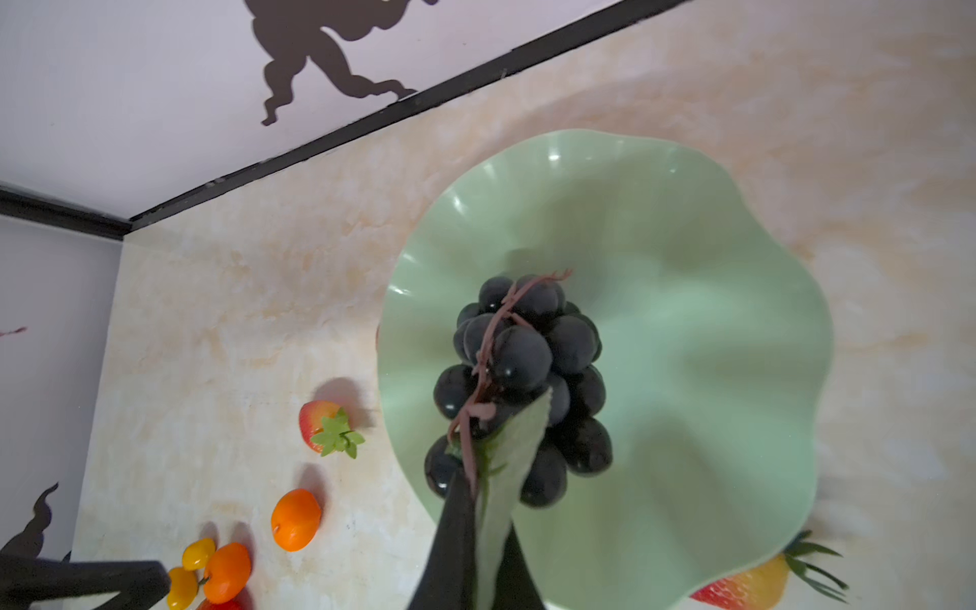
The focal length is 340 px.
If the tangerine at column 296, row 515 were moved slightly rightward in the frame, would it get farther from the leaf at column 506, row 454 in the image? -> No.
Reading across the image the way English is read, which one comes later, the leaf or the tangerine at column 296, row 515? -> The leaf.
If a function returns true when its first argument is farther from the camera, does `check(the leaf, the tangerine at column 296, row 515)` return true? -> No.
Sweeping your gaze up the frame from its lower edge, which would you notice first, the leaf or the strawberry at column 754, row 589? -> The strawberry.
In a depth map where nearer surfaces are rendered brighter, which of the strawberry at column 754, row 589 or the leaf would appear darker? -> The strawberry.
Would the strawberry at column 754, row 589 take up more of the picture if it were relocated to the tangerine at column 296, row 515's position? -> No.
